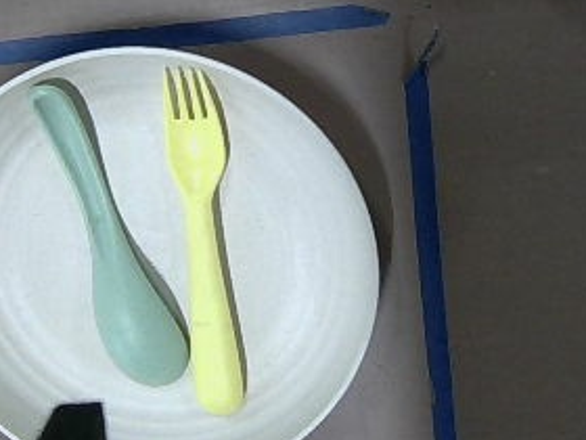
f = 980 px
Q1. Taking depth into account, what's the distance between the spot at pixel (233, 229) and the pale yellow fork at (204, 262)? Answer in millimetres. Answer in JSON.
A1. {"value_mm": 20}

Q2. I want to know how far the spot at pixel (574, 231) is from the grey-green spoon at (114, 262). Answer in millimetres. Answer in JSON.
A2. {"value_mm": 204}

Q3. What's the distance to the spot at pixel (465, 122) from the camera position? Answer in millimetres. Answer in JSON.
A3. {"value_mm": 417}

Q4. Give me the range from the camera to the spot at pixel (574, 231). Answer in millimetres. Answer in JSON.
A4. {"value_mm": 429}

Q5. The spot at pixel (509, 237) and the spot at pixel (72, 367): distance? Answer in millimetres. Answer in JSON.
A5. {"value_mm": 211}

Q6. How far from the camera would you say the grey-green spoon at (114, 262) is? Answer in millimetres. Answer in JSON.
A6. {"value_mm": 442}

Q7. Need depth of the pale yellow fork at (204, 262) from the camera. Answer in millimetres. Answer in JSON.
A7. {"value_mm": 437}

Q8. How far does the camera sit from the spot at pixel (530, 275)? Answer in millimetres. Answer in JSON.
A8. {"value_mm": 438}

